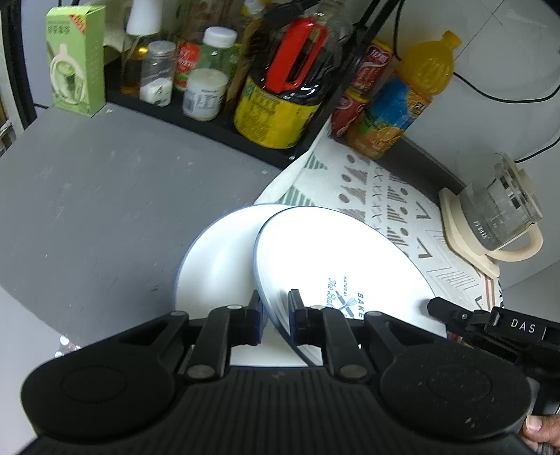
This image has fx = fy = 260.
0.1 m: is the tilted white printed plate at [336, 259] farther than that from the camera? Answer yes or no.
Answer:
yes
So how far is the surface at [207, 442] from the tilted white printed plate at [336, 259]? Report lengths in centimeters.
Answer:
17.4
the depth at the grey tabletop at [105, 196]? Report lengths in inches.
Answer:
9.4
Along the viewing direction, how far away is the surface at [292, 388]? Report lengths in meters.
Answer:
0.054
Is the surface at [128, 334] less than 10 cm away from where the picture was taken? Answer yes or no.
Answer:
yes
